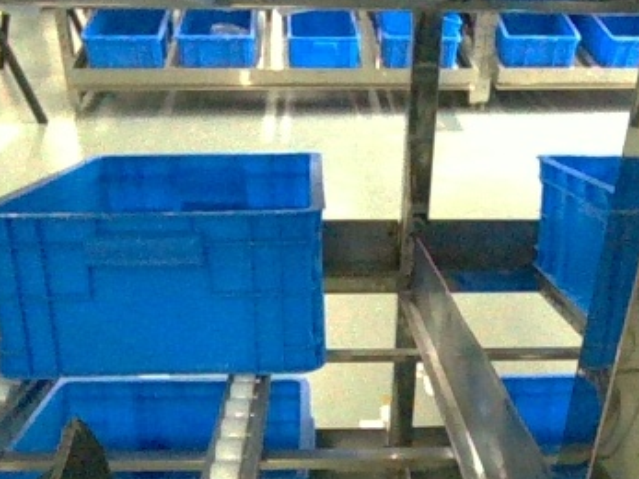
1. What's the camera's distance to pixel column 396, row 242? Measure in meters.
1.113
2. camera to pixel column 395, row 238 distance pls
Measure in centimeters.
111.1
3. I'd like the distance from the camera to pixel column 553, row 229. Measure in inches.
40.3
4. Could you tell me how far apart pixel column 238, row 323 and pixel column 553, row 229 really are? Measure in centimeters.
52.3
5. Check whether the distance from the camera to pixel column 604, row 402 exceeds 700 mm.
no
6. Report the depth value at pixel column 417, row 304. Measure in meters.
1.017
